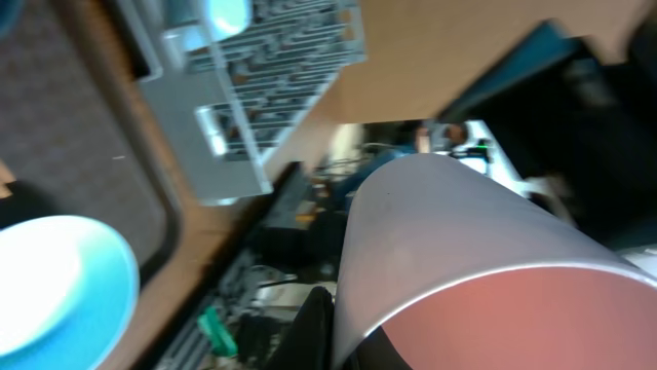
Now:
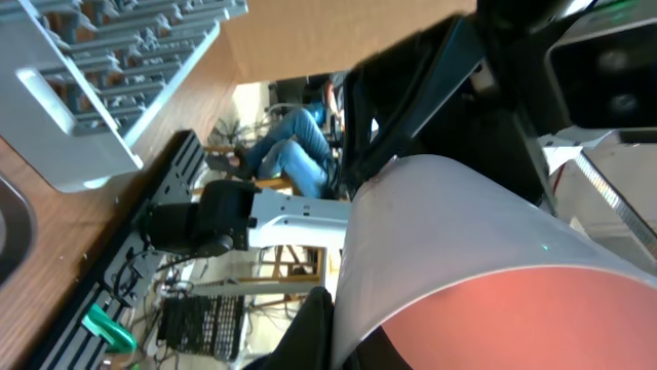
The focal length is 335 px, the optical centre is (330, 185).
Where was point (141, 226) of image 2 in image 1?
[253, 243]
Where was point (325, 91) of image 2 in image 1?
[416, 135]
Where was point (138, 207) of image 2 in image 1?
[252, 226]
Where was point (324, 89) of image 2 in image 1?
[415, 133]
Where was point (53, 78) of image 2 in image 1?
[217, 113]
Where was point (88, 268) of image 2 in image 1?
[210, 274]
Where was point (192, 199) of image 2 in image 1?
[295, 226]
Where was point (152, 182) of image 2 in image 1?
[265, 206]
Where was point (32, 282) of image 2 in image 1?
[171, 277]
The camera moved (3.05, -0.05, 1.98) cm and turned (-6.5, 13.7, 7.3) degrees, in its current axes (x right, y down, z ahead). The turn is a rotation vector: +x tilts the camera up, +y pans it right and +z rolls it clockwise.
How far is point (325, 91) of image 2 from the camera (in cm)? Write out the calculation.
Match in image 1: (416, 135)
Lens distortion: small
With the camera's turn undone = (416, 135) rotated by (6.5, -13.7, -7.3) degrees = (326, 92)
Parallax in x = 326 - 325 = 1 px, too small to triangulate
Estimated depth ≈ 349.4 cm
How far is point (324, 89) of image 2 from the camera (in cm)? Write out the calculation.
Match in image 1: (415, 133)
Lens distortion: small
With the camera's turn undone = (415, 133) rotated by (6.5, -13.7, -7.3) degrees = (325, 90)
Parallax in x = 325 - 324 = 1 px, too small to triangulate
Estimated depth ≈ 350.0 cm
